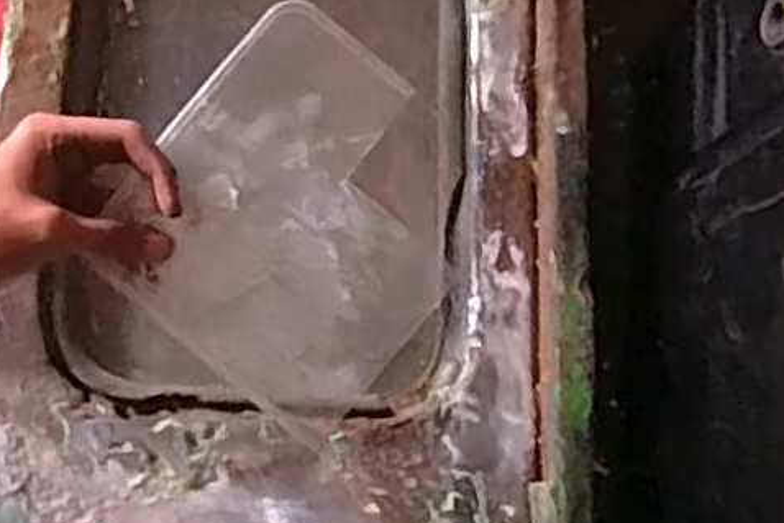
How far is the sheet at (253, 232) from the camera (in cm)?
49.5
